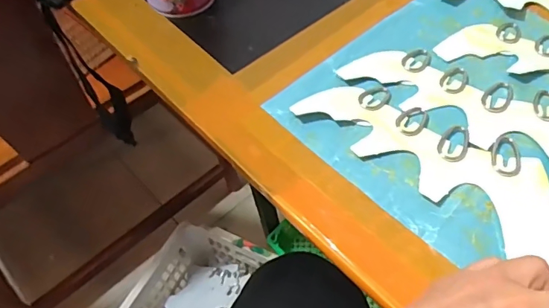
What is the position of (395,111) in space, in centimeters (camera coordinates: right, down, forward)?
(9.4, -3.3, 35.0)

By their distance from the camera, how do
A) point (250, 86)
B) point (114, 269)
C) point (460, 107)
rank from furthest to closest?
point (114, 269) > point (250, 86) > point (460, 107)

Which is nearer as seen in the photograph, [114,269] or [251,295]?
[251,295]

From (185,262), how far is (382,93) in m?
0.677

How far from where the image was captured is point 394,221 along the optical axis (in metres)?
0.301

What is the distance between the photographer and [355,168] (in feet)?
1.077

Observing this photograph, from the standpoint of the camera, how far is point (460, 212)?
0.299 metres

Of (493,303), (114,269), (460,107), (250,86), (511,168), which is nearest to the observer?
(493,303)

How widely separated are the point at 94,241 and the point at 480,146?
3.464 ft

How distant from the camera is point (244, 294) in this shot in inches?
14.61

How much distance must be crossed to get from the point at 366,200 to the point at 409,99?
9.6cm

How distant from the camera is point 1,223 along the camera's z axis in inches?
37.81

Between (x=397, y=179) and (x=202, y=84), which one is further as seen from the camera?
(x=202, y=84)

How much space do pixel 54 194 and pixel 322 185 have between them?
865 mm

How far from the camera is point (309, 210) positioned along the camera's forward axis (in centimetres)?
31.3

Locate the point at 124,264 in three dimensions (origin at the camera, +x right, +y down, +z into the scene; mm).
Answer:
(-313, 236, 1023)

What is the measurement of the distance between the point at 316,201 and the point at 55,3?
1.028 feet

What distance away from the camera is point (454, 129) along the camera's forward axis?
0.334 metres

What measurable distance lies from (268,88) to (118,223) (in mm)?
941

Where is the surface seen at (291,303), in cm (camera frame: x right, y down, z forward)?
(1.5, 11.8, 36.3)

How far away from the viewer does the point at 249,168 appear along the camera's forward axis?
33.6cm

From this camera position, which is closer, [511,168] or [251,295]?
[511,168]

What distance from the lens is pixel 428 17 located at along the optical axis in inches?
16.05
